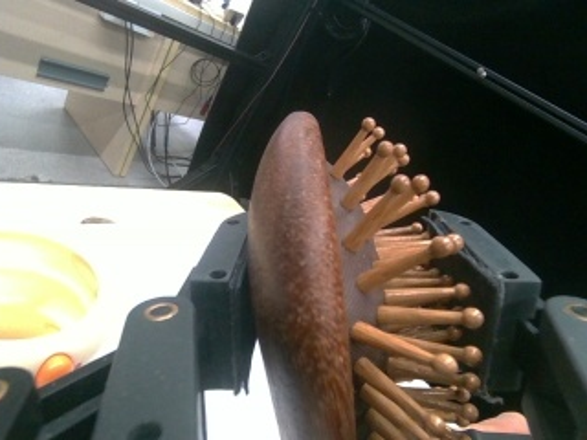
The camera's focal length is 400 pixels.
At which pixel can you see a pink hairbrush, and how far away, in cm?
There isn't a pink hairbrush in this view.
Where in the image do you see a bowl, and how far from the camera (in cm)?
(4, 283), 21.6 centimetres
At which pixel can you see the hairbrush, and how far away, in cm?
(299, 275), 7.0 centimetres
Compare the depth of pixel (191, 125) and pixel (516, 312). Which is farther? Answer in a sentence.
Between pixel (191, 125) and pixel (516, 312), the object deeper in the scene is pixel (191, 125).
